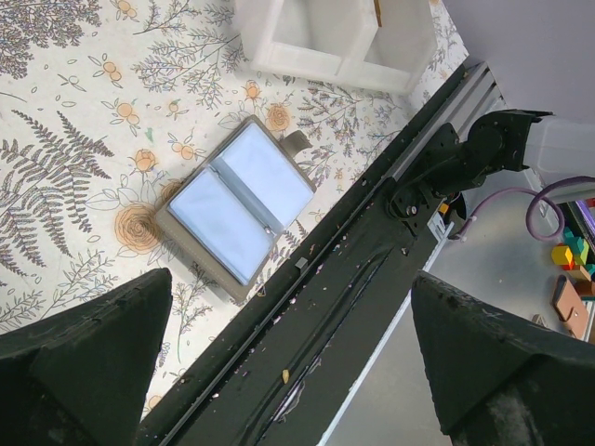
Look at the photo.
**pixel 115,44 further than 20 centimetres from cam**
Yes.

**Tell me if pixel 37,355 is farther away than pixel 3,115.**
No.

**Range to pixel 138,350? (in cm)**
Around 11.8 centimetres.

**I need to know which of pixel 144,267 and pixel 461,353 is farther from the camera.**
Pixel 144,267, by depth.

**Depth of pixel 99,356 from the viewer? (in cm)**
Close to 9.4 centimetres.

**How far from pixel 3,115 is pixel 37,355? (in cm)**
They're about 27.8 centimetres apart.

